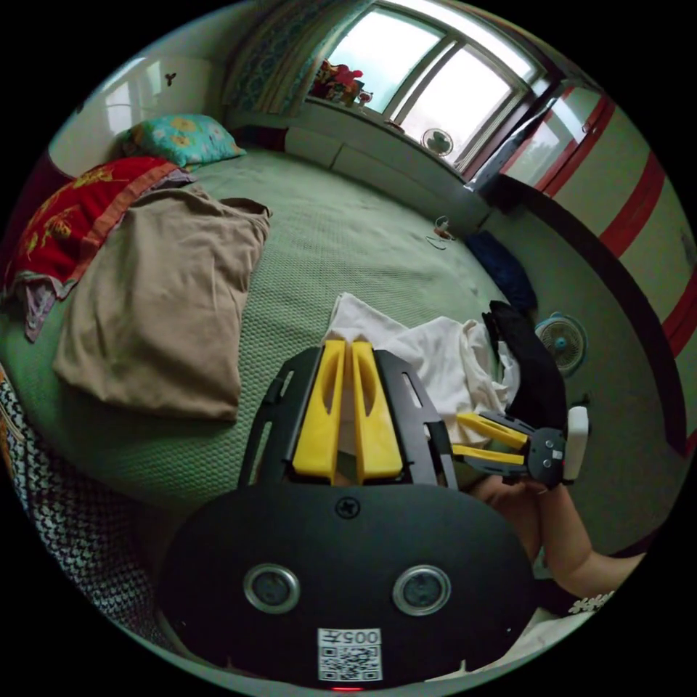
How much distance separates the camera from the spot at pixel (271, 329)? Somewhere near 274 millimetres.
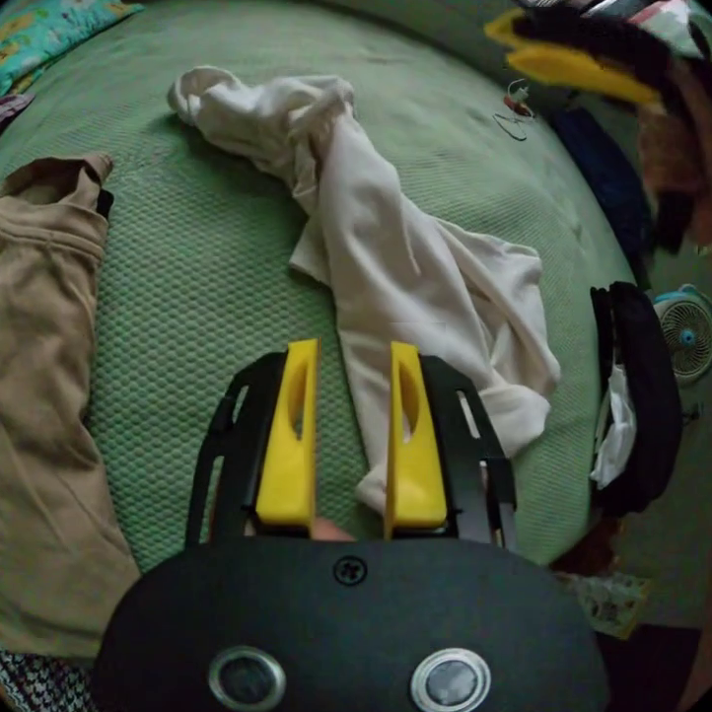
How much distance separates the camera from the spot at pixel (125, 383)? Somewhere near 147 millimetres.
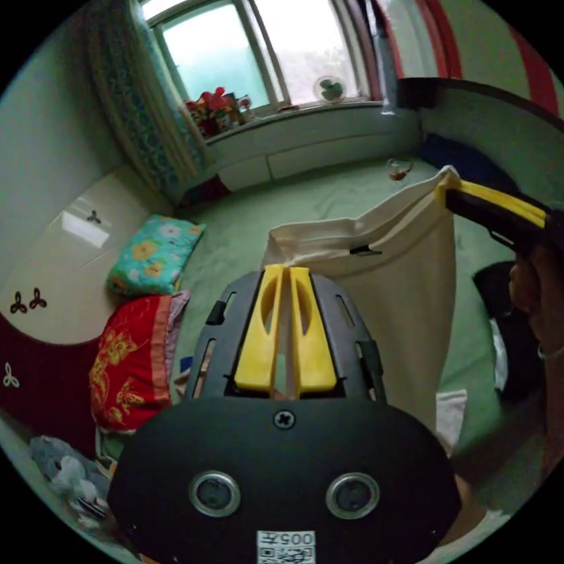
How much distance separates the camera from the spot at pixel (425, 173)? Somewhere near 911 millimetres.
